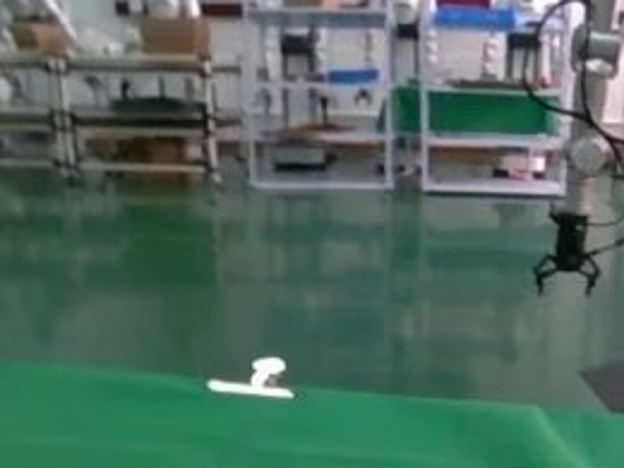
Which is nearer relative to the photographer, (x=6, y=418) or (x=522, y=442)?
(x=522, y=442)

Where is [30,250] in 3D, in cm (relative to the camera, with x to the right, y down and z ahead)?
(-113.6, 8.4, 410.2)

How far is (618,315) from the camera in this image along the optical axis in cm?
307.5

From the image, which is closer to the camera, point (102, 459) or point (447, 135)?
point (102, 459)

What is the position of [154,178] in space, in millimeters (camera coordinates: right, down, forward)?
(-870, -294, 5655)

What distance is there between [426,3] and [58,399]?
177.82 inches

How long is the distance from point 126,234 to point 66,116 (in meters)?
1.569

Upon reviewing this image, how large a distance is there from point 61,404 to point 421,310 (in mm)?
2498

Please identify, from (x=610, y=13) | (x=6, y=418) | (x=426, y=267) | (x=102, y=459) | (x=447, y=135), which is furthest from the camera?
(x=447, y=135)

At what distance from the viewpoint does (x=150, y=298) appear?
3450 mm

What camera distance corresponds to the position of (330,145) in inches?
217.88

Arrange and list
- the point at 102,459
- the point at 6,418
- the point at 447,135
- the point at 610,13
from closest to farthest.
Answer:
1. the point at 102,459
2. the point at 6,418
3. the point at 610,13
4. the point at 447,135

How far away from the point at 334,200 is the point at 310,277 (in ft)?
4.812

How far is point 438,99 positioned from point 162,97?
1642mm

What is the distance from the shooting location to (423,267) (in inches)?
149.25

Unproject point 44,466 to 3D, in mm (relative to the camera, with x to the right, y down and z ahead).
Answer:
(-187, 165, 683)

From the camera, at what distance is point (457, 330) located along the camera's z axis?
3.041 m

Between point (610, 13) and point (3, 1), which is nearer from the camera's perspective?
point (610, 13)

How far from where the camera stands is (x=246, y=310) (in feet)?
10.731

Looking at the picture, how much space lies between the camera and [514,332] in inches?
117.78

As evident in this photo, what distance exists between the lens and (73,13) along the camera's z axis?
5952 millimetres

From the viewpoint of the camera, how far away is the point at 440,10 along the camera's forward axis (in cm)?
509.2

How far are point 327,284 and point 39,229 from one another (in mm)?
1568
